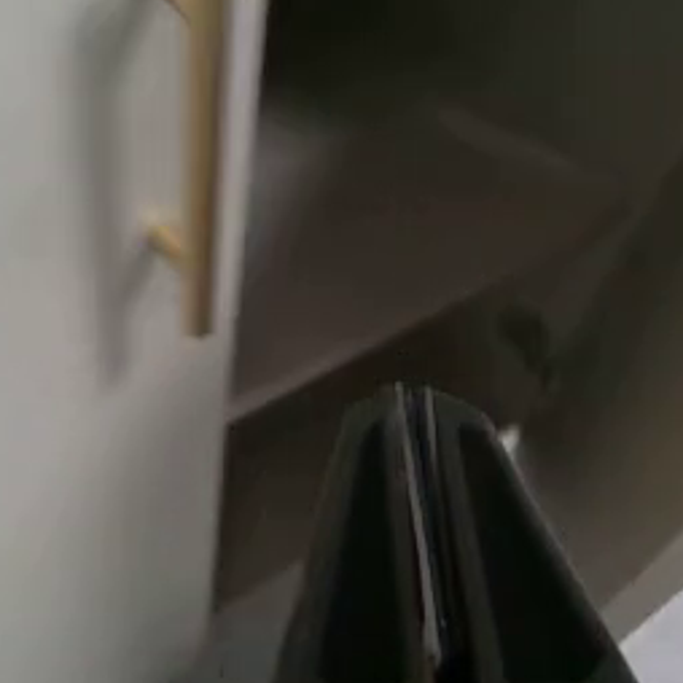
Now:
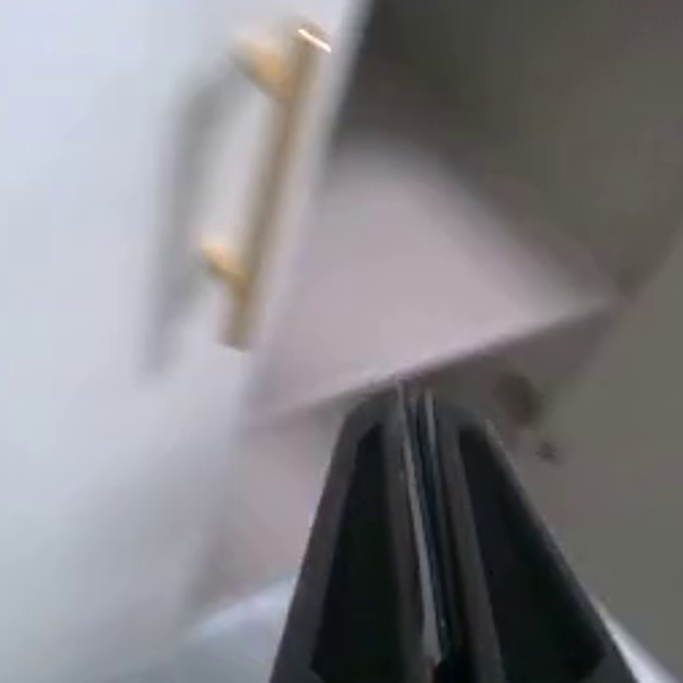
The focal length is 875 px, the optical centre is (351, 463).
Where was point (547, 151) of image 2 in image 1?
[523, 57]
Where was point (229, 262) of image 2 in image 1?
[176, 235]
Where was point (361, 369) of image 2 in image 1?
[355, 330]
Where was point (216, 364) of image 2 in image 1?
[182, 353]
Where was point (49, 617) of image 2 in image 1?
[58, 650]
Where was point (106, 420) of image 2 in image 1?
[70, 438]
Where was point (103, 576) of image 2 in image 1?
[108, 599]
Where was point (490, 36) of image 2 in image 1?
out of view
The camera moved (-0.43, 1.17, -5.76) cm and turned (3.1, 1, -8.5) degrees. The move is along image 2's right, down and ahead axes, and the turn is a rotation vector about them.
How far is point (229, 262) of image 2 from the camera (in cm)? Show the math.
Match in image 1: (176, 235)
Lens distortion: small
With the camera's turn undone = (176, 235) rotated by (-3.1, -1, 8.5) degrees = (194, 260)
Shift in x = 194 − 229 = -35 px
Pixels from centre = 194 − 351 = -157 px
Depth = (focal length × move right − pixels from centre × move ahead) / shift = (875 × (-0.43) − (-157) × (-5.76)) / (-35) = (-376.25 − 904.32) / (-35) = -1280.57 / (-35) = 36.6 cm
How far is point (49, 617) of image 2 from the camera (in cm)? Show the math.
Match in image 1: (58, 650)
Lens distortion: small
With the camera's turn undone = (58, 650) rotated by (-3.1, -1, 8.5) degrees = (9, 654)
Shift in x = 9 − 49 = -40 px
Pixels from centre = 9 − 351 = -342 px
Depth = (focal length × move right − pixels from centre × move ahead) / shift = (875 × (-0.43) − (-342) × (-5.76)) / (-40) = (-376.25 − 1969.92) / (-40) = -2346.17 / (-40) = 58.7 cm
